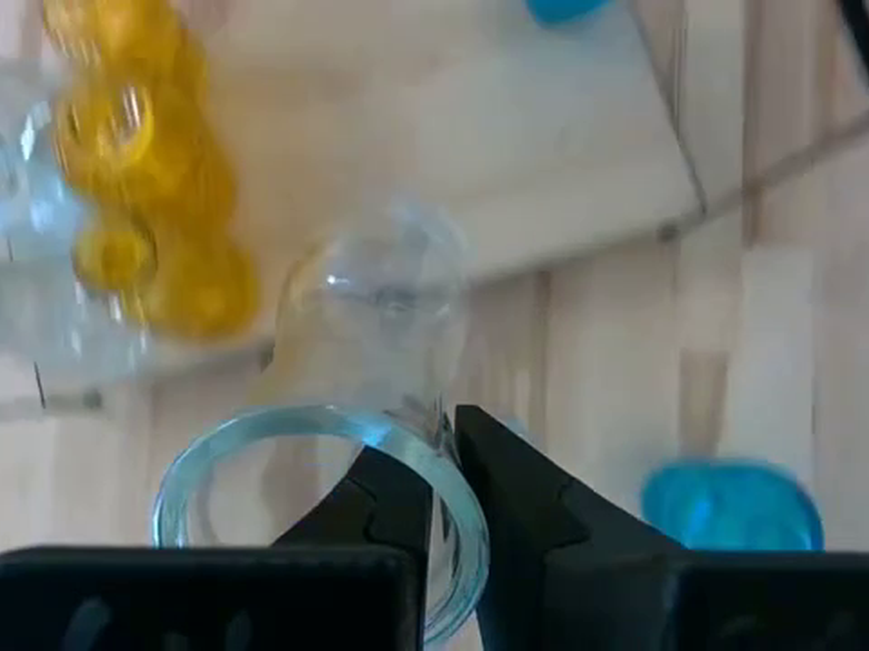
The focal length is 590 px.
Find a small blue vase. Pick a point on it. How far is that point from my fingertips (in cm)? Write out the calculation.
Where the fingertips would meet: at (449, 433), depth ≈ 11.0 cm
Small blue vase: at (723, 505), depth ≈ 28.7 cm
Ahead = object depth - fingertip depth = 28.7 - 11.0 = 17.7 cm
Right of the fingertips ≈ 15.2 cm
Down from the fingertips ≈ 6.7 cm
Total distance = √(ahead² + right² + down²) = √(17.7² + 15.2² + 6.7²) = 24.3 cm
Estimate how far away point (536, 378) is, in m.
0.377
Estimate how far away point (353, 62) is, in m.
0.357
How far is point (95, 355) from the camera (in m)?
0.347
